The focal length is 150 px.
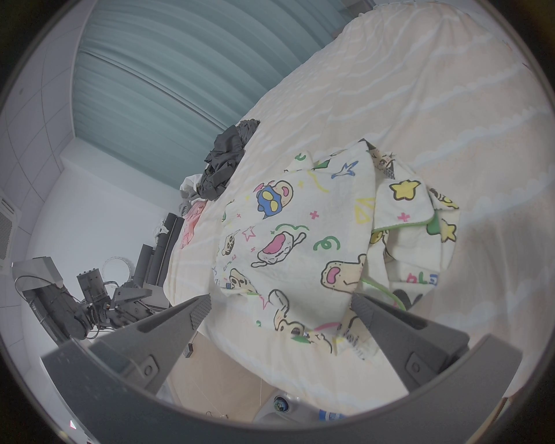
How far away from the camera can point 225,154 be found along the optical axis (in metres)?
0.588

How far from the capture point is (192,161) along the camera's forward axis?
1850mm

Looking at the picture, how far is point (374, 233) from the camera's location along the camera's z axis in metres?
0.099

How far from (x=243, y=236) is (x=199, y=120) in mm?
1827

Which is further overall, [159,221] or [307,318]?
[159,221]

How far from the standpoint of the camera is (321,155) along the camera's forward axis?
0.747ft

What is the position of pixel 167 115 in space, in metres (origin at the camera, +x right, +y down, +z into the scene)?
(-1.237, -1.206, 1.223)

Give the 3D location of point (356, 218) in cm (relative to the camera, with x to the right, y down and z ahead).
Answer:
(6.2, -0.3, 10.8)

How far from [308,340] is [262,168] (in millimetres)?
364

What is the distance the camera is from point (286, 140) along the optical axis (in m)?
0.339

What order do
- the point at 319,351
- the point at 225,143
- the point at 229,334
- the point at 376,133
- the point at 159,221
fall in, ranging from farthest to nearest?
the point at 159,221, the point at 225,143, the point at 229,334, the point at 376,133, the point at 319,351

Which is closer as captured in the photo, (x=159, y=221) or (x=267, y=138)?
(x=267, y=138)

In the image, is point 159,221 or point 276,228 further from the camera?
point 159,221

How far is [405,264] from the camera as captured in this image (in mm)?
87

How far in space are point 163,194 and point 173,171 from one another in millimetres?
505

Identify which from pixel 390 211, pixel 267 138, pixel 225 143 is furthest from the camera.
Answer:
pixel 225 143

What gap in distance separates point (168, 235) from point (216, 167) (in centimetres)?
217.2

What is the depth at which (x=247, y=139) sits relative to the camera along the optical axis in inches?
24.25

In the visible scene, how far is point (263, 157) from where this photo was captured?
1.295 feet

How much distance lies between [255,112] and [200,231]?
2.716ft

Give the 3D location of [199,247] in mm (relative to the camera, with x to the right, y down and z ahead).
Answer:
(-296, 97, 523)

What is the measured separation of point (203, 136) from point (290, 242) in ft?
6.398

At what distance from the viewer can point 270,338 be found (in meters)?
0.166
